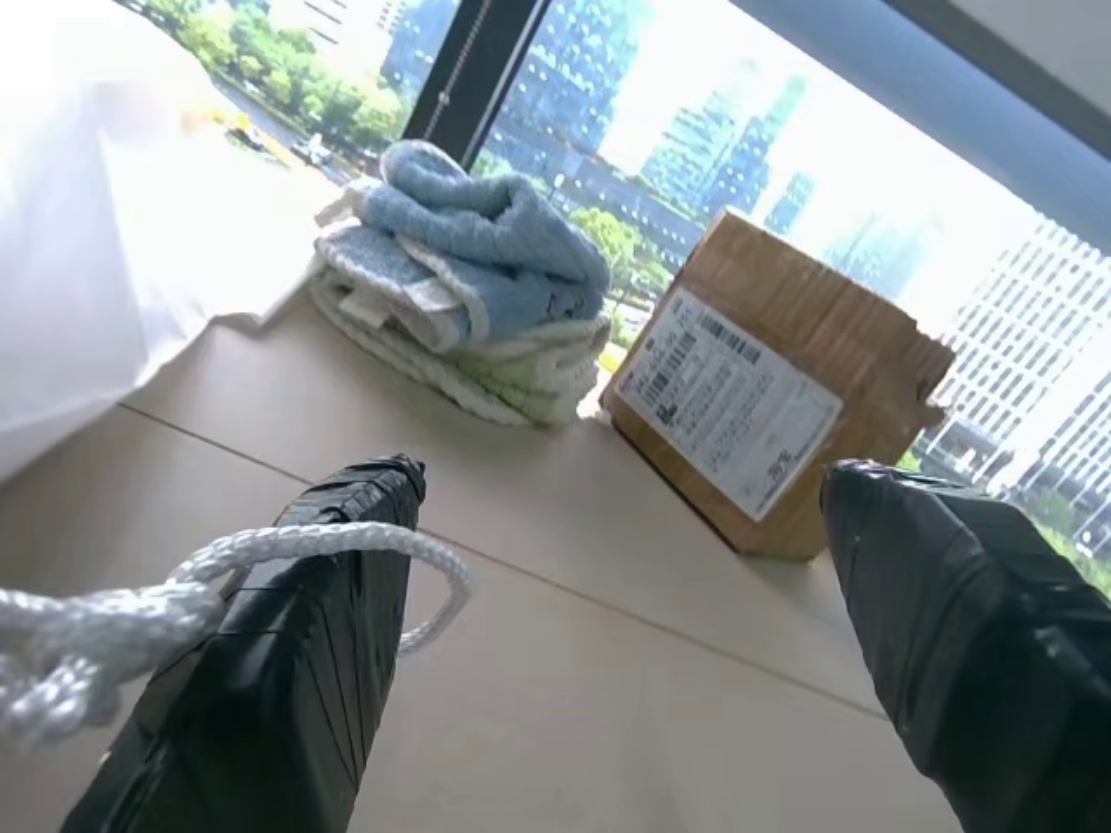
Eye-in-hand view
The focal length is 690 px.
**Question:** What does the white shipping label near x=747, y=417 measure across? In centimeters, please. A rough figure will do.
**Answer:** ~7 centimeters

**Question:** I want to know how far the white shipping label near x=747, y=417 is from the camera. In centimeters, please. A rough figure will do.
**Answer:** ~34 centimeters

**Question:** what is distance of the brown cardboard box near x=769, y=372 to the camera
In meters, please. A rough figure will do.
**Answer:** ~0.33 meters

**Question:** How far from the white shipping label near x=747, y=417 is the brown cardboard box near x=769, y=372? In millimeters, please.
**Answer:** ~25 millimeters

